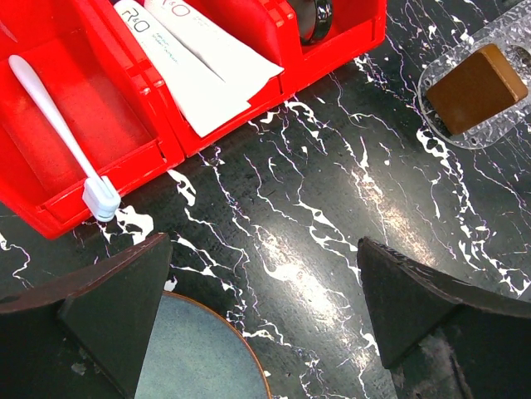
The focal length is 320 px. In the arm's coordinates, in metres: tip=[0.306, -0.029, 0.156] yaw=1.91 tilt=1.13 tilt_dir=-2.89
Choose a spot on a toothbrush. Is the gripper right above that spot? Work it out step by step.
Toothbrush: pixel (100, 194)
Where the gripper would land: (235, 265)
Error right in the picture ≈ -0.101 m
Error up in the picture ≈ 0.042 m
Picture right, in the arm's axes = (cos(yaw), sin(yaw)) = (cos(1.91), sin(1.91)) = (-0.333, 0.943)
Picture up, in the arm's axes = (-sin(yaw), cos(yaw)) = (-0.943, -0.333)
Move = error right × picture right + error up × picture up = -0.101 × (-0.333, 0.943) + 0.042 × (-0.943, -0.333) = (-0.006, -0.109) m
Target = tip + move = (0.306, -0.029) + (-0.006, -0.109) = (0.300, -0.138) m
Distance to move = √((-0.006)² + (-0.109)²) = 0.109 m
Lined up (within 0.02 m)? 0.109 ≥ 0.02, so no
